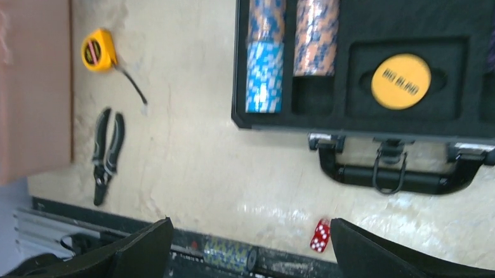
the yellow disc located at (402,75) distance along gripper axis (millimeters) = 150
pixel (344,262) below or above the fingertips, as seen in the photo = below
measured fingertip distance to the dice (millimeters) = 196
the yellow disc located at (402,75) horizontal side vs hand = right
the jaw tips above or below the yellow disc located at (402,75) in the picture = below
